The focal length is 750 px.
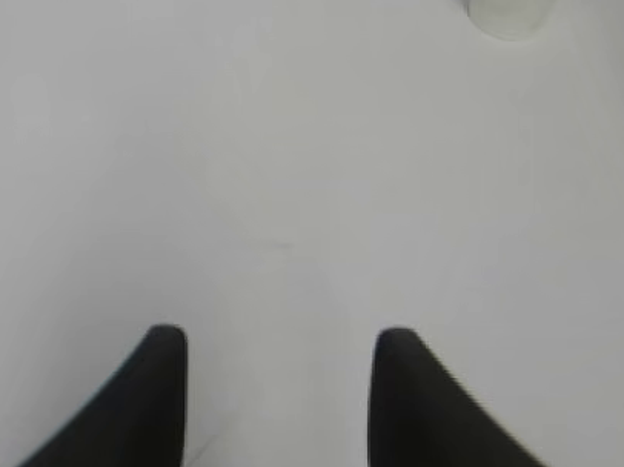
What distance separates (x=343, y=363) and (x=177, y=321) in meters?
0.08

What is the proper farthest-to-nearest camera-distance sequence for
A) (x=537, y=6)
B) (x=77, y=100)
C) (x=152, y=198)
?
(x=537, y=6)
(x=77, y=100)
(x=152, y=198)

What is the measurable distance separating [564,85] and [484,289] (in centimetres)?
17.5

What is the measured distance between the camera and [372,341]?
1.244 ft

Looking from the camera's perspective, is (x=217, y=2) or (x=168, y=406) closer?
(x=168, y=406)

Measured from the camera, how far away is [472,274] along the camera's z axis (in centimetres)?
40.7

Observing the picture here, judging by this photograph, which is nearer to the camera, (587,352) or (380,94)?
(587,352)

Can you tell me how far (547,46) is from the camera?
51.9cm

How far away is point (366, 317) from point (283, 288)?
0.145 ft

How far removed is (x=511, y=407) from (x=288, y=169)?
17.2 centimetres

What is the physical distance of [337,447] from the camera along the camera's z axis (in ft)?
1.14

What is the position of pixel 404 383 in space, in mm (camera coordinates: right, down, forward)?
(12, 19, 101)

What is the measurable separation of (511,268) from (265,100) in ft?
0.58

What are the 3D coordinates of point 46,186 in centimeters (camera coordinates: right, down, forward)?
(-14.7, -2.6, 41.1)

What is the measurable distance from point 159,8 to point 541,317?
316 mm

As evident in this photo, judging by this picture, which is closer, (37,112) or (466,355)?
(466,355)

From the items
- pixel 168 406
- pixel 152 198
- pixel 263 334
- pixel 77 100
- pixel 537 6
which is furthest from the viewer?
pixel 537 6

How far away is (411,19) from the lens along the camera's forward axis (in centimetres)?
52.4

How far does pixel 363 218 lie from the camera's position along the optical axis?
1.381 feet

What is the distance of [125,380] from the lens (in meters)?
0.10

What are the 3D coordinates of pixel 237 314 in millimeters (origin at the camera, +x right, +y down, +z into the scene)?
(-37, 40, 380)

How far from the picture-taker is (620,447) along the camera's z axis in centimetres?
36.2

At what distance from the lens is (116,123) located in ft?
1.45
